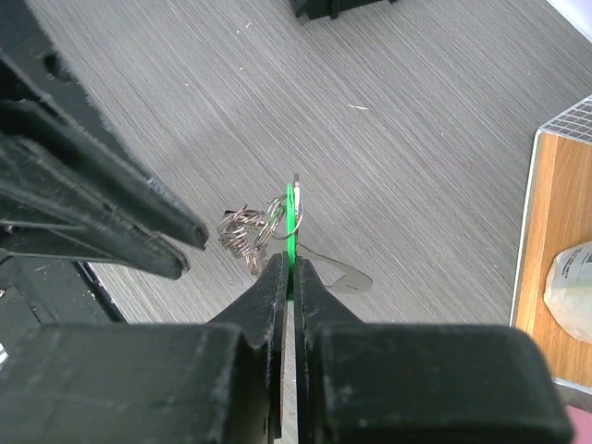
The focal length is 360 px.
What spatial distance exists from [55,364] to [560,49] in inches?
25.64

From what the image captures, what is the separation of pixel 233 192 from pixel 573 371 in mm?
427

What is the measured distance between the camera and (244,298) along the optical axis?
9.8cm

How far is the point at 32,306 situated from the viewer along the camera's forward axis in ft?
1.285

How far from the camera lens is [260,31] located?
479 millimetres

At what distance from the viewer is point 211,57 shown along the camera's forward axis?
1.535ft

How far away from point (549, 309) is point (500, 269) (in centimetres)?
6.3

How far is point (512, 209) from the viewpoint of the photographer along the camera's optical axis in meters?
0.442

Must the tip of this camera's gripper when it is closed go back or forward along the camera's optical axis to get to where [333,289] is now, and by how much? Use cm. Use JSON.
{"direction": "forward", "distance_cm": 26.3}

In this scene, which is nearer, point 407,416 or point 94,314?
point 407,416

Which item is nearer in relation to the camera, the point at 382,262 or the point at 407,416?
the point at 407,416

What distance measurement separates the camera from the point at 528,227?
0.429 meters

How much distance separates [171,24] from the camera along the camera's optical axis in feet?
1.560

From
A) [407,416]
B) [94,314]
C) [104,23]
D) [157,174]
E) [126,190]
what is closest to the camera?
[407,416]

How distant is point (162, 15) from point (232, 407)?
1.827 ft

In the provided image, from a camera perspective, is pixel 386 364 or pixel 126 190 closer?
pixel 386 364

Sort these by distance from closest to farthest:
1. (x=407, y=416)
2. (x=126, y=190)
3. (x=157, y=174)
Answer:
(x=407, y=416)
(x=126, y=190)
(x=157, y=174)

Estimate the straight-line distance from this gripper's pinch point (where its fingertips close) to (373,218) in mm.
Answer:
298

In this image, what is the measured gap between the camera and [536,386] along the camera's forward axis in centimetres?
3.1

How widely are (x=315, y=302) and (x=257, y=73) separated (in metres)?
0.431

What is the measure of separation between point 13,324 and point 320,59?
47.5 cm

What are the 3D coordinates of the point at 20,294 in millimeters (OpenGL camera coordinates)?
(-303, -80, -392)

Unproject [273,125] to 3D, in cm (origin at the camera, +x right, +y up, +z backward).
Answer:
(-3.0, 12.0, -45.2)

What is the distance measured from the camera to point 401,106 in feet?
1.526

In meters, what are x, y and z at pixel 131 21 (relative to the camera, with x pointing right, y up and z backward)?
(-0.219, 0.264, -0.474)

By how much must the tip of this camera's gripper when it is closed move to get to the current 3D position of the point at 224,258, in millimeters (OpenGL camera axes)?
(-81, -24, -265)

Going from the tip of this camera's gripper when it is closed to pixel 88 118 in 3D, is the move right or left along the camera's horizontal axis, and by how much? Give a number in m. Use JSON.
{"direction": "left", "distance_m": 0.073}
